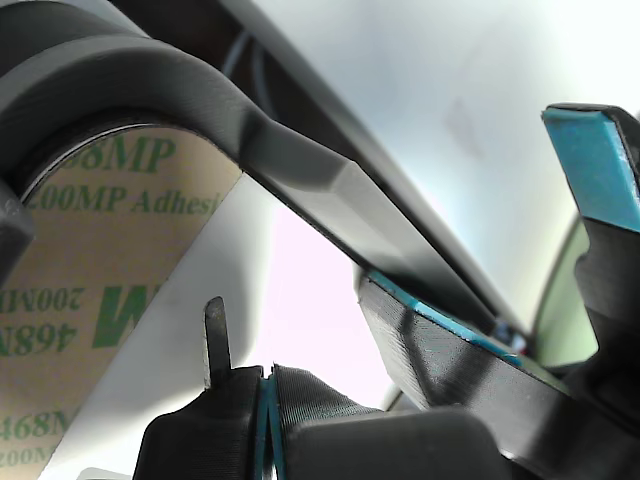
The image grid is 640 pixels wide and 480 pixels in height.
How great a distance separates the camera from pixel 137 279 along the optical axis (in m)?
0.106

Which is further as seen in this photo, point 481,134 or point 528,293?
point 528,293

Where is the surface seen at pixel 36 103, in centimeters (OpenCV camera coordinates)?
(-4.2, -2.2, 8.7)

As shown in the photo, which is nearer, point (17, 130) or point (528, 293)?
point (17, 130)

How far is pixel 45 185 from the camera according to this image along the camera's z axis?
0.281ft

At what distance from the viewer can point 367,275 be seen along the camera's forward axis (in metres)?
0.149

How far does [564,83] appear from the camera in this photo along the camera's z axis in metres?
0.386

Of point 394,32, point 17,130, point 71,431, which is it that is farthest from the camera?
point 394,32

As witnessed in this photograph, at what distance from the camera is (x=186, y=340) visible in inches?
4.81

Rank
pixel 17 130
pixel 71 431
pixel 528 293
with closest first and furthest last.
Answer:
pixel 17 130
pixel 71 431
pixel 528 293

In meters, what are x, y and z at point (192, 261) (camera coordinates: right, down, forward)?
(-0.023, 0.001, 0.114)

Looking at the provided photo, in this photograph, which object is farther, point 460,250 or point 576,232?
point 576,232

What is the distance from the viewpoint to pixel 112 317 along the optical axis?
0.106 metres

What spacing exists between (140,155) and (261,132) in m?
0.028

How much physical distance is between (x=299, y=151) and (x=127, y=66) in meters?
0.033

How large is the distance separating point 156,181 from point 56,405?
1.65 inches

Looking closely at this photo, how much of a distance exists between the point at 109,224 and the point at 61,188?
0.011 metres

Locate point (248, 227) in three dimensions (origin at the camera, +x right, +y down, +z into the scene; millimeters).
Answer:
(-14, -5, 120)

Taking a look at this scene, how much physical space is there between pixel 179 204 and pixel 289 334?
0.047 m

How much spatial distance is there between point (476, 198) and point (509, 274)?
0.095 m

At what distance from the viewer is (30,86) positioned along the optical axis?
0.085 m

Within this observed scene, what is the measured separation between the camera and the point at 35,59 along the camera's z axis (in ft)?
0.296

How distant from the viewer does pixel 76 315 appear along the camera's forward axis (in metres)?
0.100
